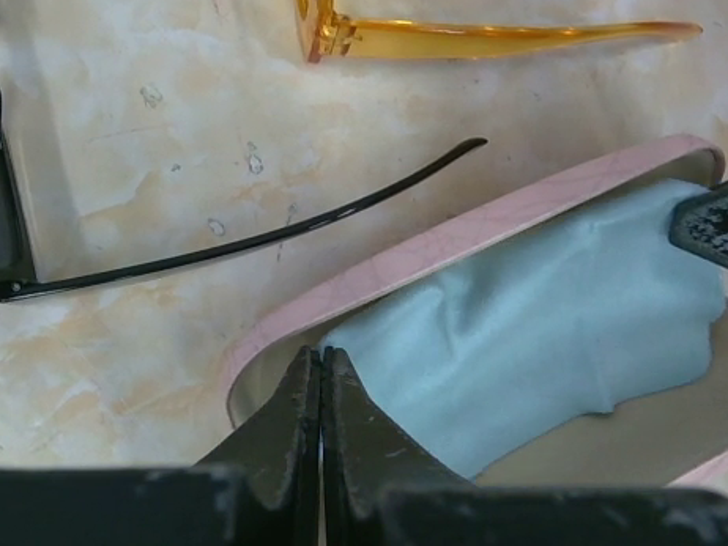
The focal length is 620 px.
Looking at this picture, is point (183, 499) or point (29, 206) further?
point (29, 206)

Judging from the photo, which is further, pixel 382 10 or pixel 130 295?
pixel 382 10

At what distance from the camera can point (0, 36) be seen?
18.4cm

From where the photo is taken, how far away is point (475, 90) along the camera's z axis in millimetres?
217

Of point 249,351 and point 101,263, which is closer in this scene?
point 249,351

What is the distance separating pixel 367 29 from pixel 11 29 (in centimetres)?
11.1

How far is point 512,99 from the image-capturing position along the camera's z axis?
0.723ft

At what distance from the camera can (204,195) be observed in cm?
19.3

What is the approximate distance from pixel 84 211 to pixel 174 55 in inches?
2.28

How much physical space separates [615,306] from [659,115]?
0.09 meters

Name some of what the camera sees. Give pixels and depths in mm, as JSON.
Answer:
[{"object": "counter", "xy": [170, 65], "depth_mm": 195}, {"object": "pink case", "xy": [470, 230], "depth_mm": 157}]

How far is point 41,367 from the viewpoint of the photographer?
0.18m

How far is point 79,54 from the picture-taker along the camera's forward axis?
18.9 centimetres

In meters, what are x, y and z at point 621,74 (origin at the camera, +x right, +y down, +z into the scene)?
(0.093, -0.072, 0.231)

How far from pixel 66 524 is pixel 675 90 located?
0.26 metres

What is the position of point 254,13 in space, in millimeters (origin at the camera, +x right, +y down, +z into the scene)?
(-36, -86, 203)

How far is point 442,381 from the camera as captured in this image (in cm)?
17.1

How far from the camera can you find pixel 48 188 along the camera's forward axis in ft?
0.60
